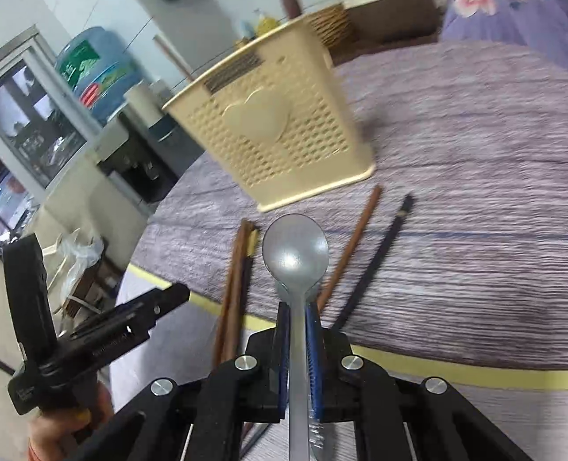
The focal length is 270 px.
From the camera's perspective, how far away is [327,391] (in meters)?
0.065

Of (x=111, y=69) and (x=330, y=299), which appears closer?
(x=330, y=299)

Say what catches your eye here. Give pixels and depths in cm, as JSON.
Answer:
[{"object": "chopsticks", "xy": [237, 283], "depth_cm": 23.5}]

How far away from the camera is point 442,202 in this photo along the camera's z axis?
18.1 cm

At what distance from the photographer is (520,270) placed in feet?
0.383

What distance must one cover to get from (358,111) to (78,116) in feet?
4.136

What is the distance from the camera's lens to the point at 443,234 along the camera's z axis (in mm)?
165

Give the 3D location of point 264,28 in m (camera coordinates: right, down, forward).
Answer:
(-0.093, -0.871, 0.932)

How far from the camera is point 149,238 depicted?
450mm

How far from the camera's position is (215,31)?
36.87 inches

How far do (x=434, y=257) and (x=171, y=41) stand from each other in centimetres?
108.4

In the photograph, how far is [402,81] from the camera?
342 millimetres

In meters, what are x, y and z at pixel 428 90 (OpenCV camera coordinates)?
(0.189, -0.190, 0.290)

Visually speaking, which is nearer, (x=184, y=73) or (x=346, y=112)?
(x=346, y=112)

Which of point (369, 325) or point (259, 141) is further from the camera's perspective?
point (259, 141)

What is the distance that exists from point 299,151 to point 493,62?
0.347 meters

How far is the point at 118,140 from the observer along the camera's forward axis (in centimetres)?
85.4

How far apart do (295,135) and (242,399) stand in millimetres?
208
